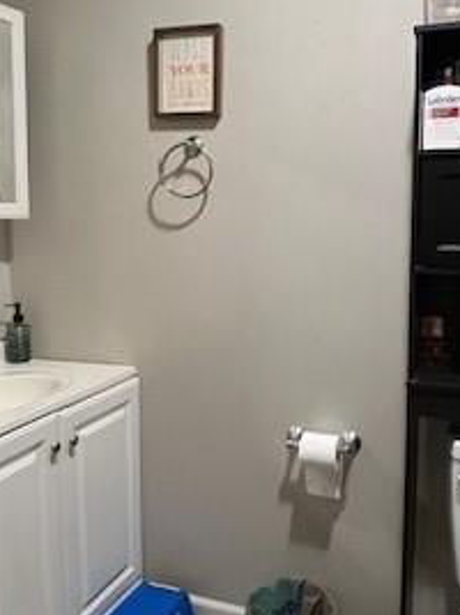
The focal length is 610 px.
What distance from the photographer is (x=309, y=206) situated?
5.58 feet

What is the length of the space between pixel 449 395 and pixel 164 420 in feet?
3.04

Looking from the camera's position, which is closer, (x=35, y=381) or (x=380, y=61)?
(x=380, y=61)

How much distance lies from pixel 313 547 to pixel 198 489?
15.7 inches

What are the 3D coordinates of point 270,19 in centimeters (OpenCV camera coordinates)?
(12, -81, 167)

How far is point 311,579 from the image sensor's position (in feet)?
6.08

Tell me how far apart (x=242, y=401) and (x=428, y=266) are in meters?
0.72

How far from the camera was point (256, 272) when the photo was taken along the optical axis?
1.79m

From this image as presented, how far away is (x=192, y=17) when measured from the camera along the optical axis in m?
1.76

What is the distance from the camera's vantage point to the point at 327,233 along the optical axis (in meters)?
1.69

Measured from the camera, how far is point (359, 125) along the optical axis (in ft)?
5.30

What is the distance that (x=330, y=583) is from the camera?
1830 millimetres

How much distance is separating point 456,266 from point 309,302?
1.51 feet

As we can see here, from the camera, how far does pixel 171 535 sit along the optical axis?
6.65 feet

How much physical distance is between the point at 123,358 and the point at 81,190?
1.84 ft

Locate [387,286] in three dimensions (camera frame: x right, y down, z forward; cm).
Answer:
(43, -6, 164)

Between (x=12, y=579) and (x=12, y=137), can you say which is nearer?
(x=12, y=579)

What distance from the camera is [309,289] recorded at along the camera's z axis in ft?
5.68

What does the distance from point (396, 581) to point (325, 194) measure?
1.12 metres

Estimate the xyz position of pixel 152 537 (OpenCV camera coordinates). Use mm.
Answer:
(-253, 766, 2060)
